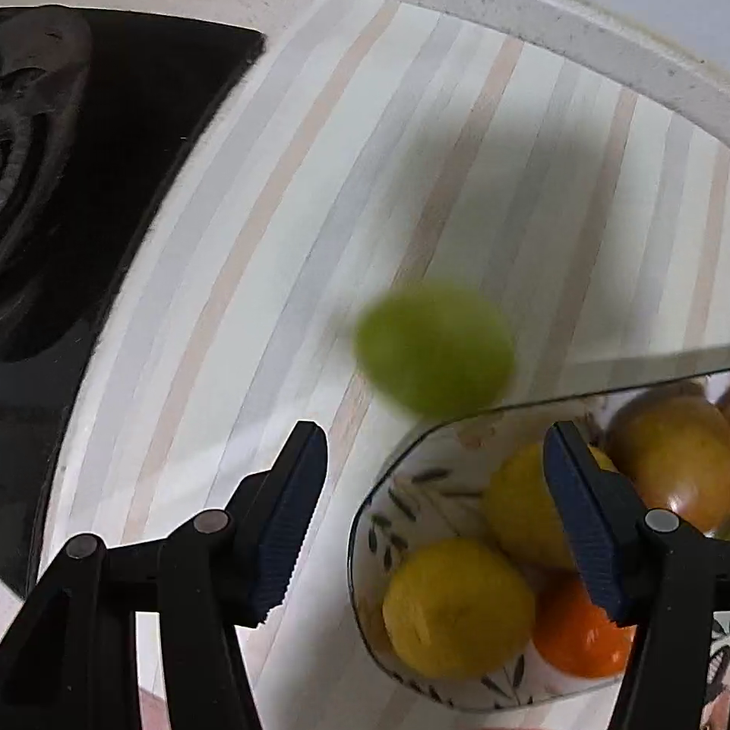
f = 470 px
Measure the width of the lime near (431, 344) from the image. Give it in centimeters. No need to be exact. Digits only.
8
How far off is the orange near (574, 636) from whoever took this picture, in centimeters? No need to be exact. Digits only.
15
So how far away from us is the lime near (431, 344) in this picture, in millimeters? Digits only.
225
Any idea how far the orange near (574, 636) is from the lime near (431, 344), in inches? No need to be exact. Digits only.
6
